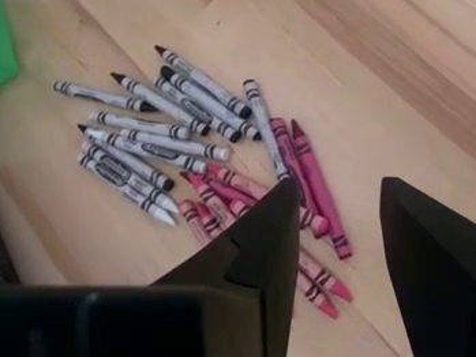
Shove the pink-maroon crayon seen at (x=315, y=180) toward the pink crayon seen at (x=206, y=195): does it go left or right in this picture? left
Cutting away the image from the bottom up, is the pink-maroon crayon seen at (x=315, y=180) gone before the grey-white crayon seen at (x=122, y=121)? yes
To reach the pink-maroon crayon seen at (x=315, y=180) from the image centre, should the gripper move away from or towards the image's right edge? towards
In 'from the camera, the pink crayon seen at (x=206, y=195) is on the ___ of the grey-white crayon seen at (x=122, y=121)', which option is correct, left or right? right
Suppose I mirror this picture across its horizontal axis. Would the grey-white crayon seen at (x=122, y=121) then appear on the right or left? left
